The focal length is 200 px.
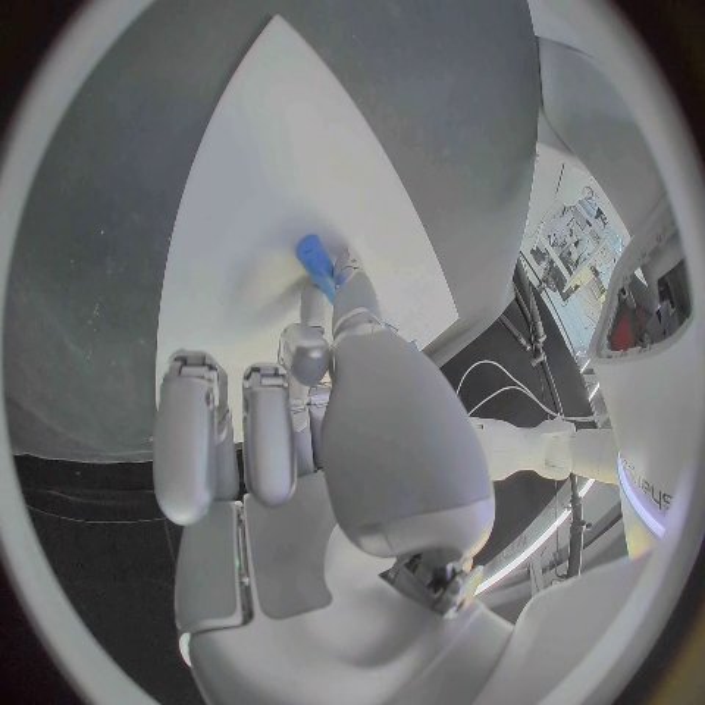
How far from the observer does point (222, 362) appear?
0.470ft

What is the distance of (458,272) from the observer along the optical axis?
0.213 metres

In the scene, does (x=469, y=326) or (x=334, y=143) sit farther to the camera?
(x=469, y=326)

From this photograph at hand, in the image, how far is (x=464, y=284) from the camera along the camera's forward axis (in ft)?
0.808

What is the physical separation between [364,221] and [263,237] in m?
0.060

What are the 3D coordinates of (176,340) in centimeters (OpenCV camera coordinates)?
(-11.4, -0.6, 10.6)

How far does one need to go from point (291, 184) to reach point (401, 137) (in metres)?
0.062

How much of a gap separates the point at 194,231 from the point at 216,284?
30 millimetres

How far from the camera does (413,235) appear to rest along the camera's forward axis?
137 millimetres

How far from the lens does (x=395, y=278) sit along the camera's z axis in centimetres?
16.6

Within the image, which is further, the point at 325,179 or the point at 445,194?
the point at 445,194

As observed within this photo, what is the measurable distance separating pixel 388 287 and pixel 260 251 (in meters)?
0.113

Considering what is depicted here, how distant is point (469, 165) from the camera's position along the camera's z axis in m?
0.106

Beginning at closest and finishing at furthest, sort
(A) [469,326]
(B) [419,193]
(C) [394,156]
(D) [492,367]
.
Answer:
(C) [394,156], (B) [419,193], (A) [469,326], (D) [492,367]

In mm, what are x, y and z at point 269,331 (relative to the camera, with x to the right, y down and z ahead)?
(-58, -12, 145)

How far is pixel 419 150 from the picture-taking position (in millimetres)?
88

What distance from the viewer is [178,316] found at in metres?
0.095

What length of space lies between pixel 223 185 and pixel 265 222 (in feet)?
0.084

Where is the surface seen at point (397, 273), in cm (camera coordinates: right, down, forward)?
(4.5, -5.3, 16.2)

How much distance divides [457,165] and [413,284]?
98 millimetres

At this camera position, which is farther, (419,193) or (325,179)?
(419,193)

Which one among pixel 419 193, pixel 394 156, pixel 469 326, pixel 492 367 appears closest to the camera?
pixel 394 156

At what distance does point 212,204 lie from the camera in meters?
0.066
